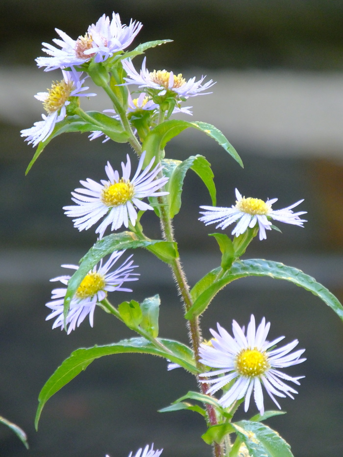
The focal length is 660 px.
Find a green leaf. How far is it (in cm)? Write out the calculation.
Position in the image: (110, 349)
Edge pixels: (40, 391), (184, 345)
Span in pixels = √((184 − 40)² + (391 − 345)²) = 151 px
Real span ≈ 4.5 cm
Distance = focal length × real span ÷ span in pixels = 660 × 4.5 ÷ 151 = 19.7 cm
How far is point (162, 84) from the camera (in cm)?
19.9
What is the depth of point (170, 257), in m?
0.20
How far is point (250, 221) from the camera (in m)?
0.20
